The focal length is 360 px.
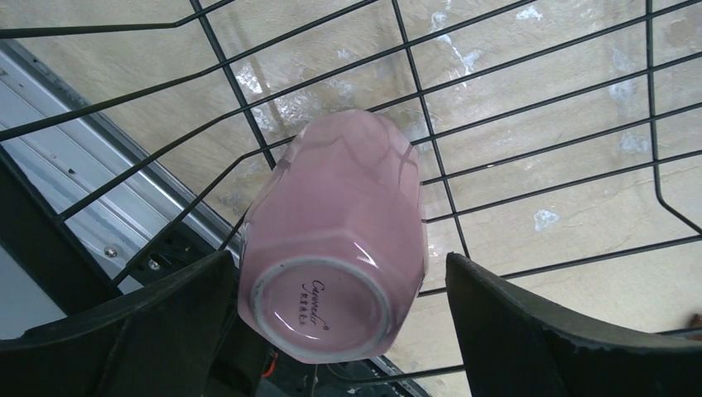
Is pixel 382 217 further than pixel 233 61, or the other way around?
pixel 233 61

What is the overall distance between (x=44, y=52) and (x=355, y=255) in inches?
10.19

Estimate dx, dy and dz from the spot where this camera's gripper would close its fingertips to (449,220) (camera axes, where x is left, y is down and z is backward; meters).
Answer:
(-0.076, -0.010, -0.110)

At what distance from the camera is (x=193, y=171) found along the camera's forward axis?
258 millimetres

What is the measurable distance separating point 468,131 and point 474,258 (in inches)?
3.95

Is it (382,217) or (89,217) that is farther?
(89,217)

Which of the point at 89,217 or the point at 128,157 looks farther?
the point at 89,217

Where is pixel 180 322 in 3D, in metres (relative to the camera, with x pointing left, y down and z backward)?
(0.051, 0.036, -0.103)

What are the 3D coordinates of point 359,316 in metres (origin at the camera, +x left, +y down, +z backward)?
(-0.001, 0.040, -0.122)

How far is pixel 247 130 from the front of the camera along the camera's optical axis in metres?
0.240

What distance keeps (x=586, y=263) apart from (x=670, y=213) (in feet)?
0.203

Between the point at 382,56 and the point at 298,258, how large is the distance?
5.82 inches

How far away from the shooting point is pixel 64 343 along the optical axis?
0.063 metres

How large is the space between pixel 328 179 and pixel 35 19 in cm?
23.5

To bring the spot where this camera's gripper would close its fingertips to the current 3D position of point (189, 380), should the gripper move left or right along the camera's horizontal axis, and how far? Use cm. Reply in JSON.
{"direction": "left", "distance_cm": 4.4}

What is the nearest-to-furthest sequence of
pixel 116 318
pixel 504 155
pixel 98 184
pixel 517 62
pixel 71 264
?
1. pixel 116 318
2. pixel 71 264
3. pixel 517 62
4. pixel 504 155
5. pixel 98 184

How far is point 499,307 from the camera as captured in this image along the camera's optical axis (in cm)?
9.3

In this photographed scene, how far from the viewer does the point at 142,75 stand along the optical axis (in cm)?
22.9

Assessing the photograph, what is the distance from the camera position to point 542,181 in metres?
0.239

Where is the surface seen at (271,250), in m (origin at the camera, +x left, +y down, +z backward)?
(0.027, 0.016, -0.116)

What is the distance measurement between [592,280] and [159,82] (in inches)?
13.41

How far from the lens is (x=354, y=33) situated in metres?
0.208

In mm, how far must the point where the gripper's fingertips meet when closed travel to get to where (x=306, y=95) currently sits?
123

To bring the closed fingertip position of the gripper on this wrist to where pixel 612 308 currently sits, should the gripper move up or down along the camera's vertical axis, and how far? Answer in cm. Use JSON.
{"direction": "down", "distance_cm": 6.2}

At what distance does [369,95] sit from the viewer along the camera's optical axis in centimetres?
22.3

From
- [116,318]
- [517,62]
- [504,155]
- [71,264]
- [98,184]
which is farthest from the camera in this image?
[98,184]

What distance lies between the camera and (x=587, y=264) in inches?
10.41
